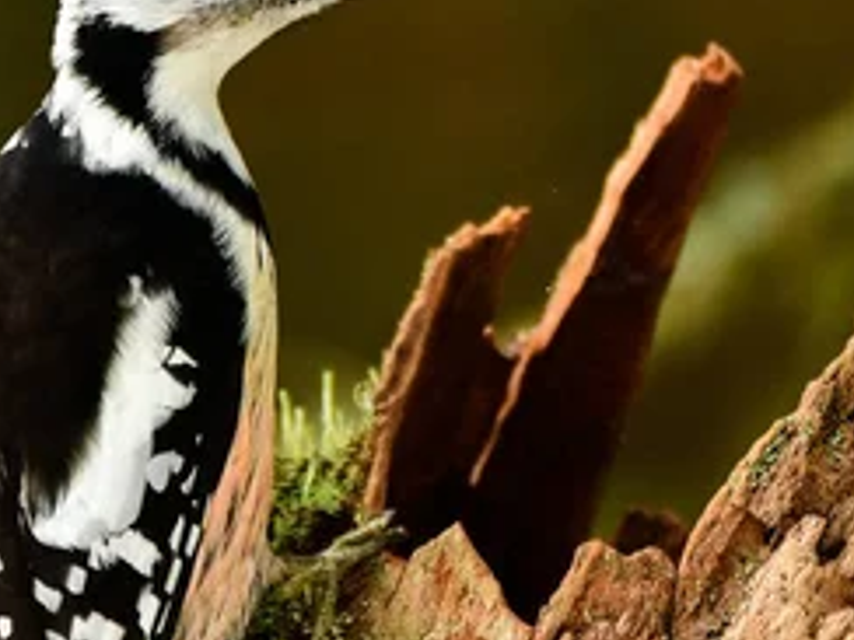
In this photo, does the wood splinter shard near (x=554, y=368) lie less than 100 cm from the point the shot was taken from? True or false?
true
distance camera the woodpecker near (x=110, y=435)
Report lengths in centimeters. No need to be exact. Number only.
58
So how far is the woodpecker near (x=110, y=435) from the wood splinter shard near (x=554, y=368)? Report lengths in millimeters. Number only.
87
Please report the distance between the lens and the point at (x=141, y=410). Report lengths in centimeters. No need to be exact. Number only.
58
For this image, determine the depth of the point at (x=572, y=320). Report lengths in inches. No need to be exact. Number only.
25
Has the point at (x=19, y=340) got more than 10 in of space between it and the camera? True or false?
true
